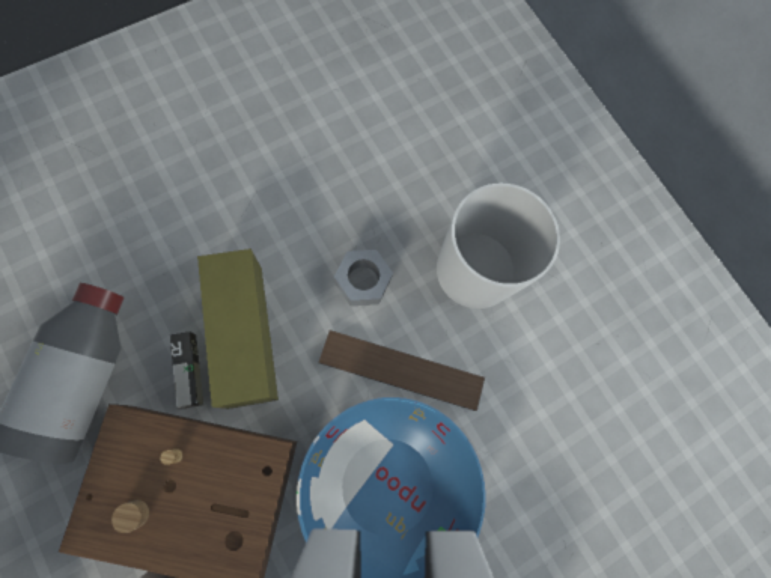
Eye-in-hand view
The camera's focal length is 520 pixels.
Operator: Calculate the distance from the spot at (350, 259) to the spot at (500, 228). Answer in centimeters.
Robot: 12.0
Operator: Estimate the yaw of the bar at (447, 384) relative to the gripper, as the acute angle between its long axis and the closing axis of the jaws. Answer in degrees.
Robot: 16
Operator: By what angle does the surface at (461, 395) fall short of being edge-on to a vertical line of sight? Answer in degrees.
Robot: 89
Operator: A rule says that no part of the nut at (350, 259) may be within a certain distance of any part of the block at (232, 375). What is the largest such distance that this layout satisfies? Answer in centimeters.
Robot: 5.4
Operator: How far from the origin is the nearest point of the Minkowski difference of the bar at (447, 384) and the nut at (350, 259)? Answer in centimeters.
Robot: 2.3
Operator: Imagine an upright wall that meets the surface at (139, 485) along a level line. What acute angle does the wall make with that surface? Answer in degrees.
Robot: 90
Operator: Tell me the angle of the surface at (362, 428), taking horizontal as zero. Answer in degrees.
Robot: 39
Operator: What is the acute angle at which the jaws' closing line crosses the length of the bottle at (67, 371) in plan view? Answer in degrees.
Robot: 75
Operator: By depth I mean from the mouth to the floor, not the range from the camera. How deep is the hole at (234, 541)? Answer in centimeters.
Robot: 0.4
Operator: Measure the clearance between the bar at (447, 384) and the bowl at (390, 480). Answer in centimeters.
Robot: 2.0
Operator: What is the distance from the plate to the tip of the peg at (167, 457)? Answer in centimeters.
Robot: 1.6
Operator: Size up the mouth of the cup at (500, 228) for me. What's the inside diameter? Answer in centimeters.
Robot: 6.8
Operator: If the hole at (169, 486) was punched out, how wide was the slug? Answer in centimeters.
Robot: 0.8
